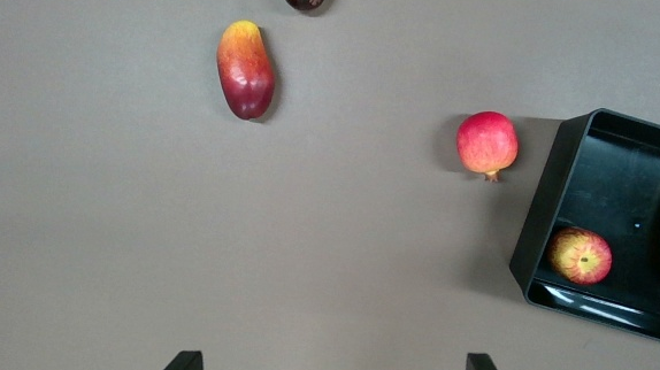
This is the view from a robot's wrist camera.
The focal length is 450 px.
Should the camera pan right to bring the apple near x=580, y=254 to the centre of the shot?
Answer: yes
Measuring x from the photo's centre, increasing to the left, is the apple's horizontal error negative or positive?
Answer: negative
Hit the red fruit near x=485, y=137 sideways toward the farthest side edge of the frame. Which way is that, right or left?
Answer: left
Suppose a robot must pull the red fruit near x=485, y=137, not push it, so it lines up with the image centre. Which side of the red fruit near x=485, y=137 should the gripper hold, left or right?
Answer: left
